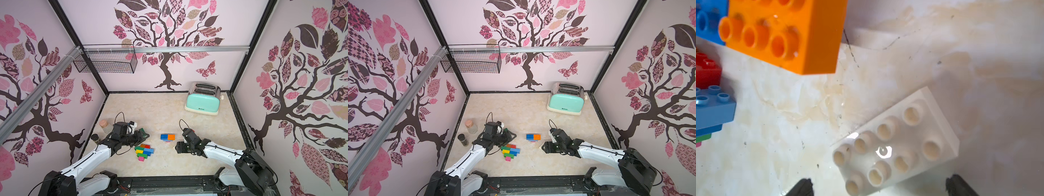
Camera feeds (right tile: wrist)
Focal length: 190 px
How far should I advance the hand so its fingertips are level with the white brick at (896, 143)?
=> 0.010 meters
